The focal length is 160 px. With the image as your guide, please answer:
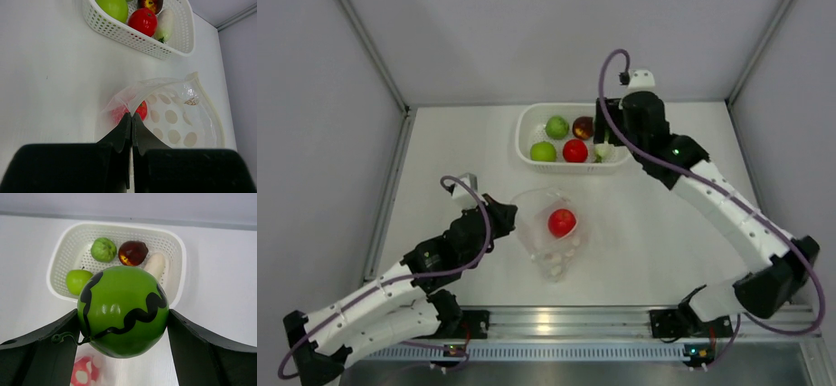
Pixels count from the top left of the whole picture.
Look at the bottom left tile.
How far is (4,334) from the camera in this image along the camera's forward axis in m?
0.466

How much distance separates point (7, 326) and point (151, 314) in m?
0.532

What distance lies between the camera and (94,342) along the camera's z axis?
11.7cm

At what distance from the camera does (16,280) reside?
517 millimetres

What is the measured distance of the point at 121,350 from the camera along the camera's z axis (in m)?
0.117

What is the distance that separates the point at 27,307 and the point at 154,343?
489mm

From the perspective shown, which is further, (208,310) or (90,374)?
(208,310)

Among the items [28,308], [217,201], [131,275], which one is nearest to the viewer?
[131,275]

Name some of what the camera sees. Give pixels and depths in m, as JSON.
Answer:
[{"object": "white basket", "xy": [176, 247], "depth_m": 0.424}]

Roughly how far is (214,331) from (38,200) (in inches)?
26.93

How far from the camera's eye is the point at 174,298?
0.373m

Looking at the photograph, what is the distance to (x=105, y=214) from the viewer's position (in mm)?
544

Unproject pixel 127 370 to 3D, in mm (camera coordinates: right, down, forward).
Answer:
(-3, 207, 410)

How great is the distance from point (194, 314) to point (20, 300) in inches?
20.92

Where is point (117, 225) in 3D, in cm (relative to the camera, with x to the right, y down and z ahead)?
(-3.1, -18.5, 44.3)

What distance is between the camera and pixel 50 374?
0.084 m

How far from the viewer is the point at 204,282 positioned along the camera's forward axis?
0.461 meters

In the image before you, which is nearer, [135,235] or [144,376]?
[144,376]
